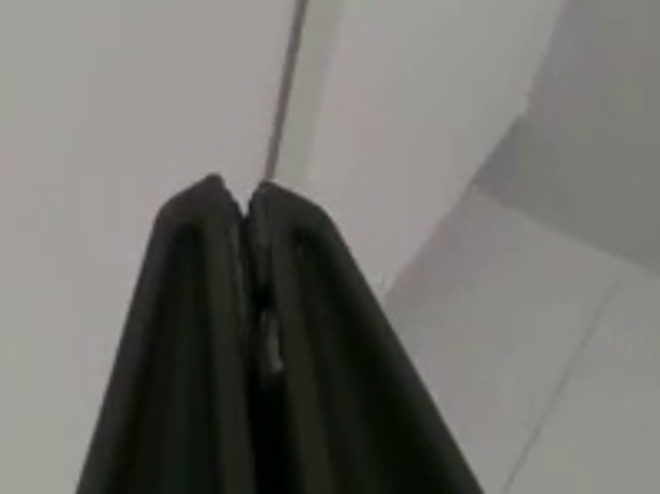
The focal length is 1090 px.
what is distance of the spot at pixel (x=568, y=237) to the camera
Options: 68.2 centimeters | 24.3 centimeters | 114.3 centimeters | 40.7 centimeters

114.3 centimeters

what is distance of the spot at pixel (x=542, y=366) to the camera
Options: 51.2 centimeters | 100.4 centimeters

100.4 centimeters

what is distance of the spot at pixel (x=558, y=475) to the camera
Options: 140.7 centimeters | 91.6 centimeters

91.6 centimeters

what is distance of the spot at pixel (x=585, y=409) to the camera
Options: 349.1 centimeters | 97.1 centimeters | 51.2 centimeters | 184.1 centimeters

97.1 centimeters

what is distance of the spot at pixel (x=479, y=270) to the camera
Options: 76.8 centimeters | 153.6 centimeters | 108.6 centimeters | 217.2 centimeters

108.6 centimeters

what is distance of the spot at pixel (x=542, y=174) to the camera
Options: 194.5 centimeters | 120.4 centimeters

120.4 centimeters

